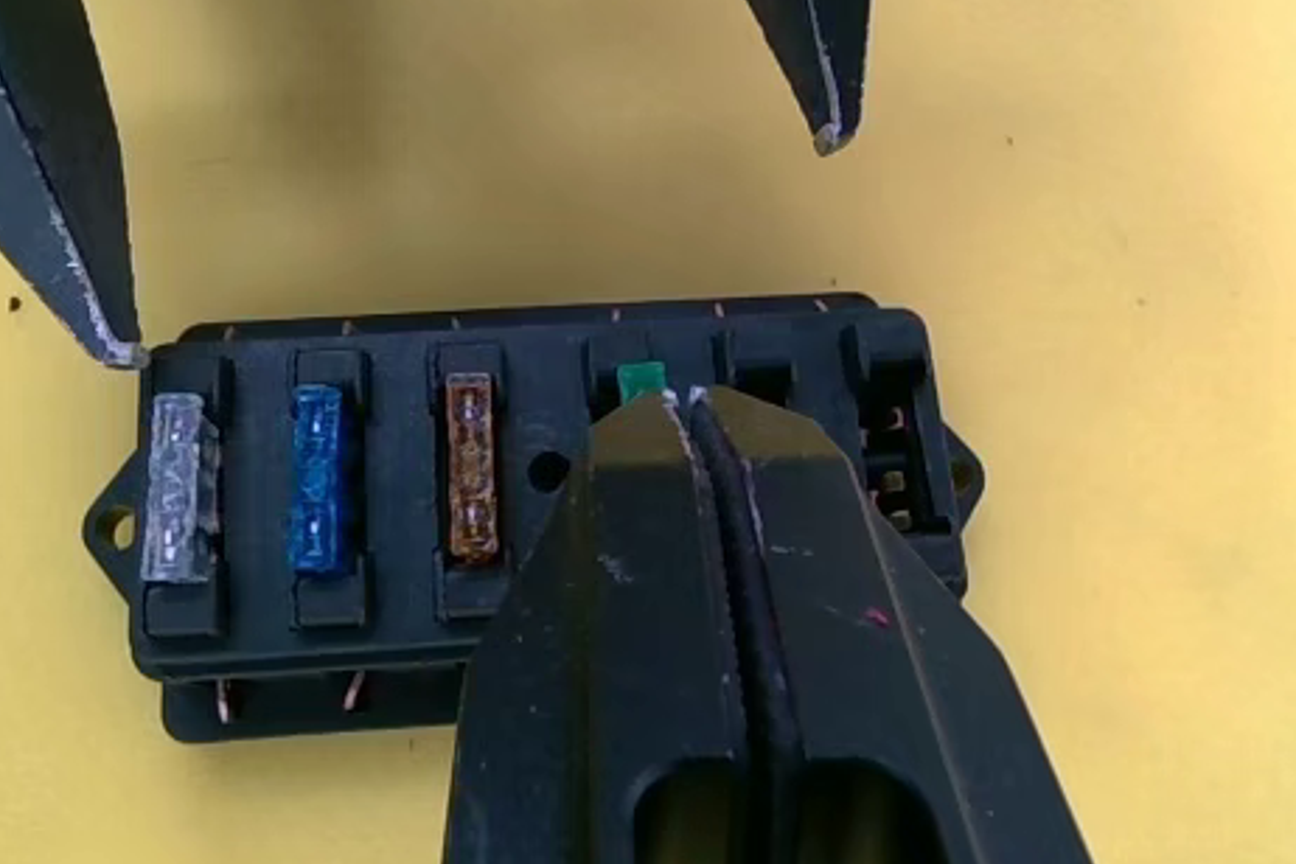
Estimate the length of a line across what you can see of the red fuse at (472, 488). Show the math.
Actual size ~ 2.0 cm
Edges: (470, 374), (474, 564)
Size in pixels = sqrt((474 - 470)**2 + (564 - 374)**2) = 190 px
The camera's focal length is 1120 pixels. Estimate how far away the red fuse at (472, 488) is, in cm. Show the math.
Distance = focal length * actual size / size in pixels = 1120 * 2.0 / 190 = 11.8 cm
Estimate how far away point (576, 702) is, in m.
0.06
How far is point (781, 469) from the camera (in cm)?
7.7
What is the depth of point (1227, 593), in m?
0.15
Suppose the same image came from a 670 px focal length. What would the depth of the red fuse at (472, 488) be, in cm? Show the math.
Distance = focal length * actual size / size in pixels = 670 * 2.0 / 190 = 7.1 cm
